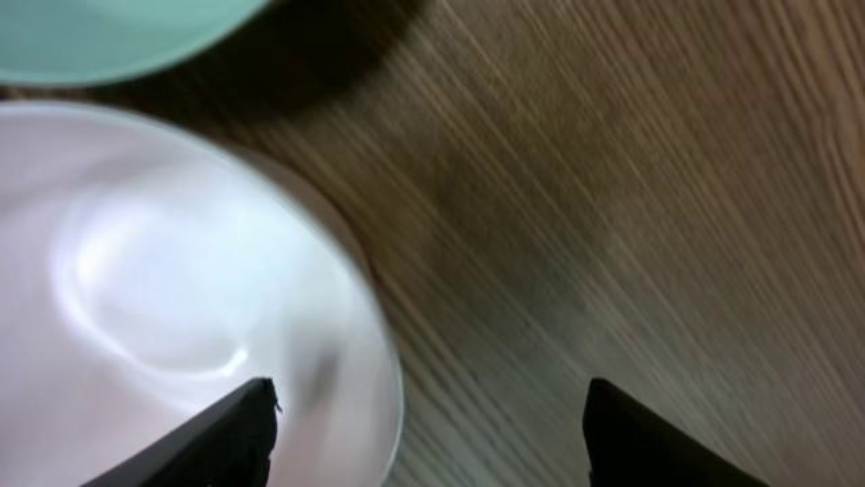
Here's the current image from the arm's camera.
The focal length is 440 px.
How far forward along the approach axis does the pink bowl at (150,283) sit relative to the gripper's fingertips (metres)? Number only.
0.05
gripper to the pink bowl at (150,283): go left or go right?
left
